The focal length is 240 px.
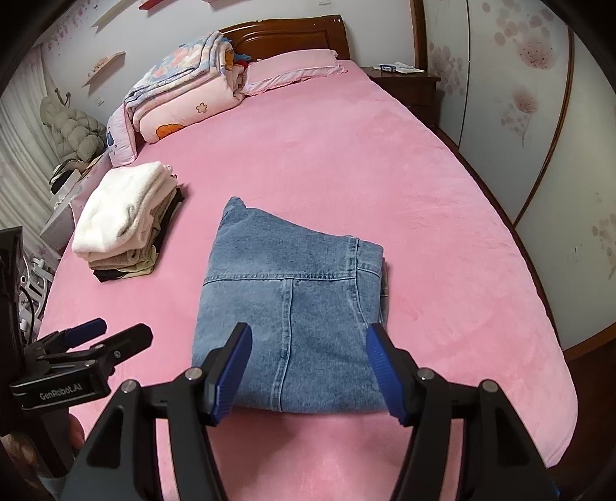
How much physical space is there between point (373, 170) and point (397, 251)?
0.758 ft

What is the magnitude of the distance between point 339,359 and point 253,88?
1.448 m

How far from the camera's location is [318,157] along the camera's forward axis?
562 millimetres

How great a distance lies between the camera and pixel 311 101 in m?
0.826

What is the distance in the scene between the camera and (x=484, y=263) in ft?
1.040

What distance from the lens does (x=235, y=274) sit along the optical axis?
32.9 centimetres

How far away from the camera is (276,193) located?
513mm

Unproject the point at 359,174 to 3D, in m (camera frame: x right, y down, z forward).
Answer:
(0.113, -0.205, 0.492)

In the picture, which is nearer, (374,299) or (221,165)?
(374,299)

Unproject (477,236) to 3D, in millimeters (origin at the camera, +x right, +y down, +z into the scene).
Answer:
(308, -54, 347)

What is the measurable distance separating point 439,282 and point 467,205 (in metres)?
0.200

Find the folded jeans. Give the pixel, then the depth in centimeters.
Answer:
[293,308], 29.5 centimeters

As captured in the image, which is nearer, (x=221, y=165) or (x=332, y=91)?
(x=221, y=165)

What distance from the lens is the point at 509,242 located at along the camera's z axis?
0.327 metres

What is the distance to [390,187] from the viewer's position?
0.451 metres

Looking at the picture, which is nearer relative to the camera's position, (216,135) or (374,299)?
(374,299)

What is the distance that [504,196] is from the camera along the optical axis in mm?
904

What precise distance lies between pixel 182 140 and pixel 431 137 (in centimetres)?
107.6
